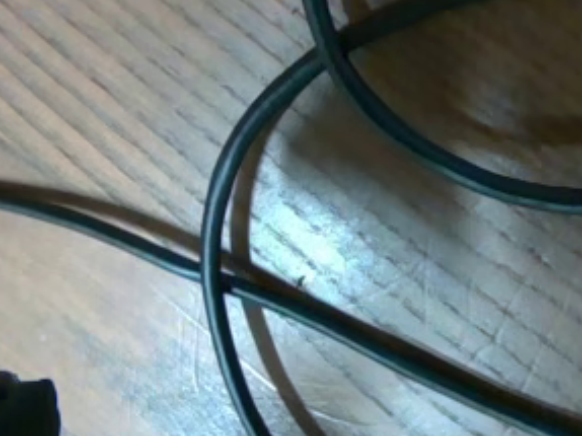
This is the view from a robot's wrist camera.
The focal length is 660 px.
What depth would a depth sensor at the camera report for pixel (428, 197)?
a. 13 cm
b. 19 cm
a.
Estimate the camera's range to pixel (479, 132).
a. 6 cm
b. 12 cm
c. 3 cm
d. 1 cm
b.
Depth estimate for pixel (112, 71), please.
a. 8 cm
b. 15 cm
b.
